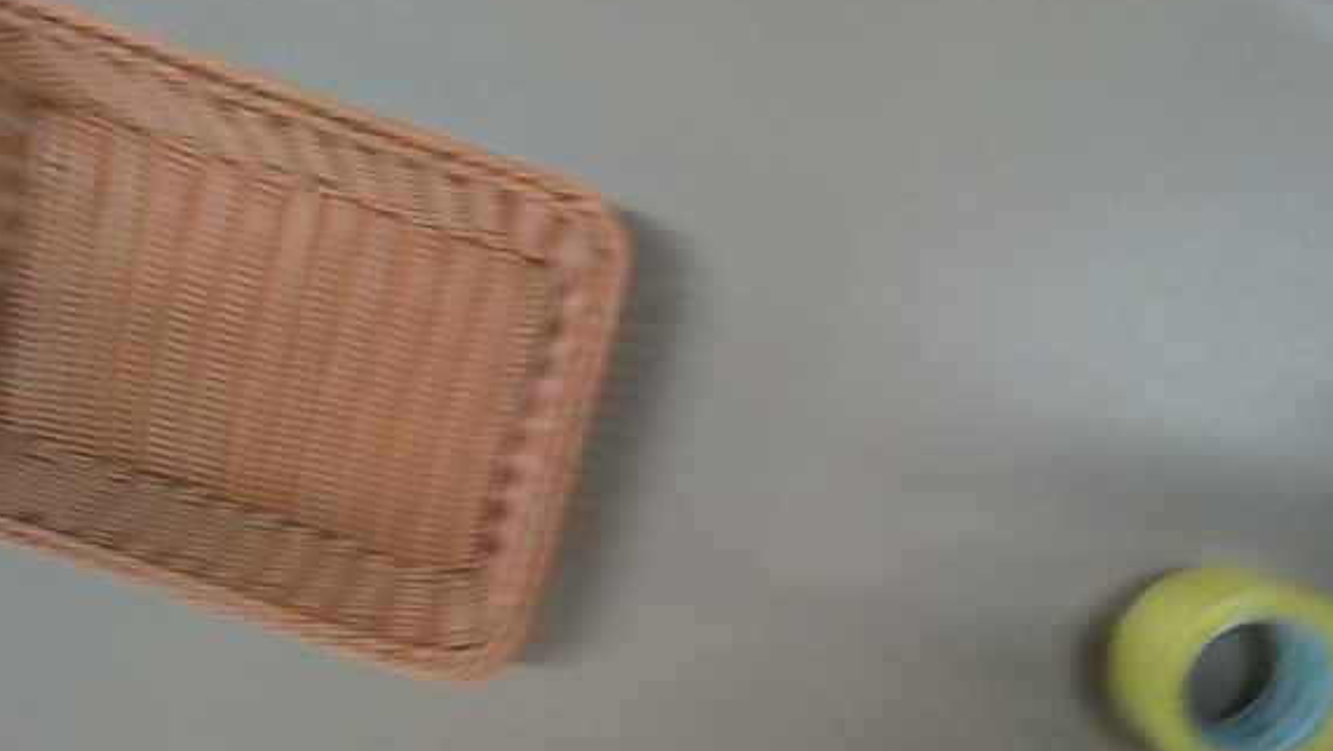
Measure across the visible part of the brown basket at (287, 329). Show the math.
True size ≈ 24.4 cm
Opposite edges: (153, 582), (313, 97)
Size in pixels = √((313 − 153)² + (582 − 97)²) = 511 px
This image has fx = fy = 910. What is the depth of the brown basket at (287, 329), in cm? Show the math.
Depth = focal length × true size ÷ size in pixels = 910 × 24.4 ÷ 511 = 43.5 cm
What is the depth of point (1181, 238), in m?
0.469
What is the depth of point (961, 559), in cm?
49.8
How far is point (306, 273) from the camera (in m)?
0.469
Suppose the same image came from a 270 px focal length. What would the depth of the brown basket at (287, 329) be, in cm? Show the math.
Depth = focal length × true size ÷ size in pixels = 270 × 24.4 ÷ 511 = 12.9 cm
